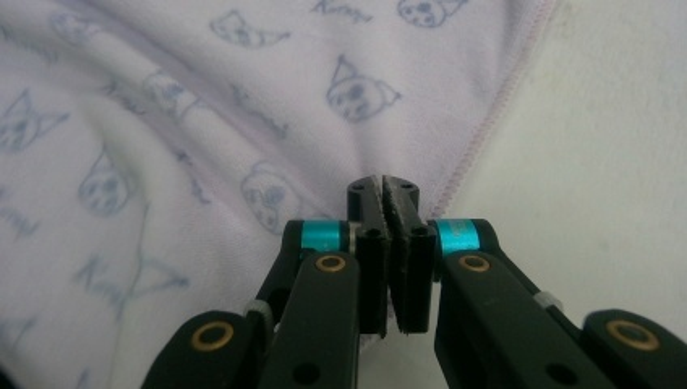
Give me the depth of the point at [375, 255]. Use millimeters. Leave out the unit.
77
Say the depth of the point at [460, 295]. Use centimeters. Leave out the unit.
6.3
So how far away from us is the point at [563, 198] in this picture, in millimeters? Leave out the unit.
115
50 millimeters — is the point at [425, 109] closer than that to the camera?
No.
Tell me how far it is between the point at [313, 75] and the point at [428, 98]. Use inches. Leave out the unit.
1.7
